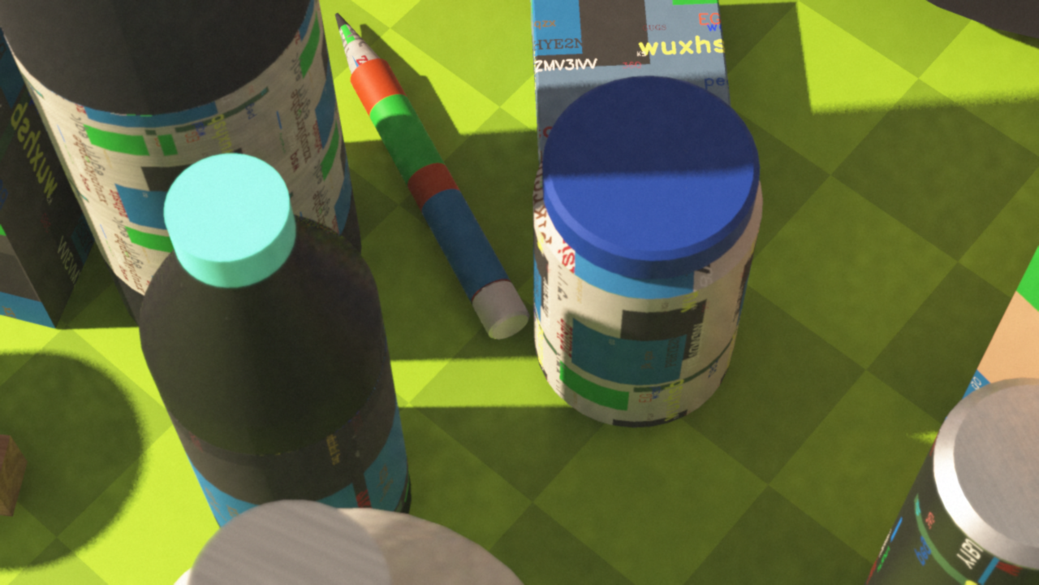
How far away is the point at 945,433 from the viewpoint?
465mm

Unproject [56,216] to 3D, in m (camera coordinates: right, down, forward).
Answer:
(-0.156, -0.026, 0.606)

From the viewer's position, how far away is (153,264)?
0.563m

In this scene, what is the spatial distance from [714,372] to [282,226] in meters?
0.206

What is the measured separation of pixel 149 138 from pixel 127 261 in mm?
86

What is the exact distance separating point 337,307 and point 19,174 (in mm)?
158

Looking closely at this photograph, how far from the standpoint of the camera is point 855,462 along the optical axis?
60.3 centimetres

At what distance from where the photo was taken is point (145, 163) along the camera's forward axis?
1.663 ft

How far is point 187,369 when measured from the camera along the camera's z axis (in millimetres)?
463

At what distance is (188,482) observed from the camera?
60.2cm

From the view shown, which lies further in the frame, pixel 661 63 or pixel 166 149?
pixel 661 63

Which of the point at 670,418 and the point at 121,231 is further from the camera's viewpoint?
the point at 670,418

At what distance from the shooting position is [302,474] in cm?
49.9

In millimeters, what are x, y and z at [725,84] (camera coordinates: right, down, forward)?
(73, -74, 642)

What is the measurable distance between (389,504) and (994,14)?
29.3cm

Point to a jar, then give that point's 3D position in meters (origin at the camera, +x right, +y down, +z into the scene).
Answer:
(643, 248), at (0.035, -0.012, 0.506)

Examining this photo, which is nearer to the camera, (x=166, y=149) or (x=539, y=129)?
(x=166, y=149)

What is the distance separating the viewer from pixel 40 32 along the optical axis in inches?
18.10

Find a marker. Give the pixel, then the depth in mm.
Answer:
(433, 188), 636 mm
